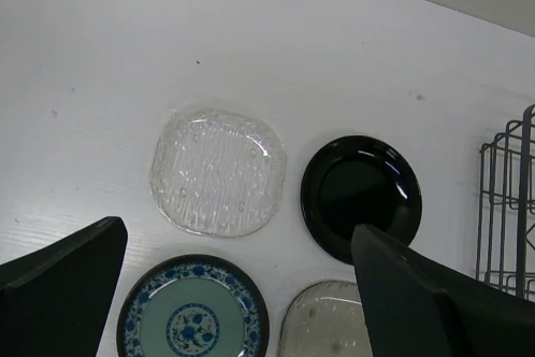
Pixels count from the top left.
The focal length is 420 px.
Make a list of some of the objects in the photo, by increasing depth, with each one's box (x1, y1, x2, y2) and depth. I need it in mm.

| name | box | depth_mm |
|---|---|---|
| clear glass plate | [151, 108, 286, 238] | 466 |
| black plate | [301, 135, 422, 263] | 493 |

